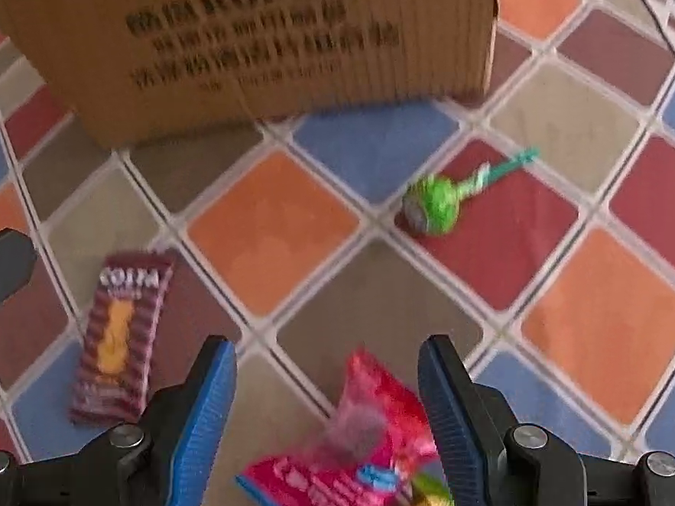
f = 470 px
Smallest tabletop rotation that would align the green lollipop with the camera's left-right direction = 28 degrees
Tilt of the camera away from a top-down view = 26 degrees
